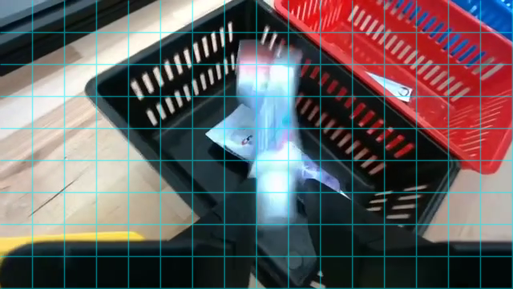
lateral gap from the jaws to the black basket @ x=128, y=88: 76 millimetres left
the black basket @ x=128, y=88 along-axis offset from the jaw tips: 36 millimetres
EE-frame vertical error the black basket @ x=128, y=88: 38 millimetres up
